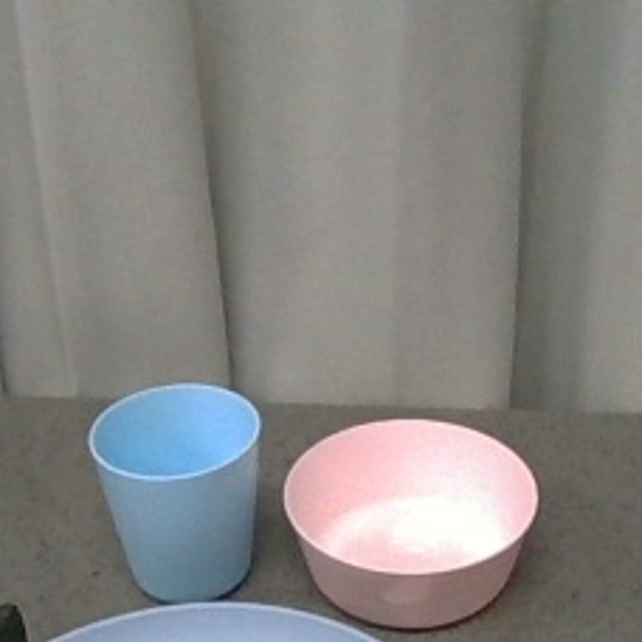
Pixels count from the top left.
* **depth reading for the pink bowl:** 0.587 m.
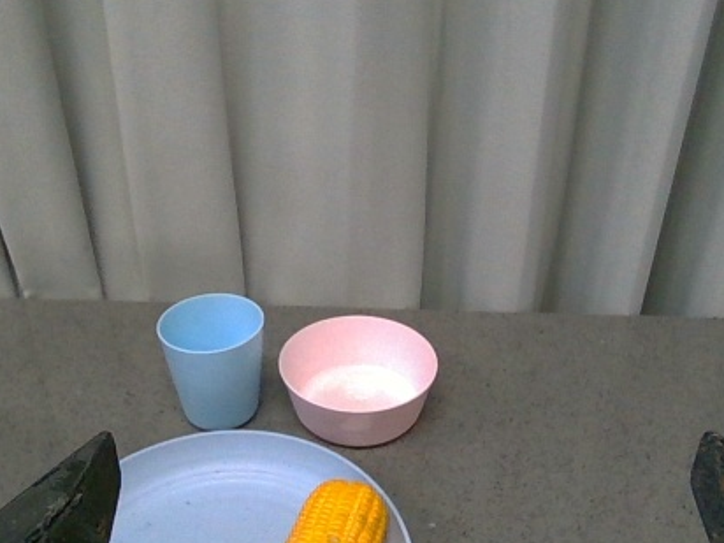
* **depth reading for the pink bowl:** 0.586 m.
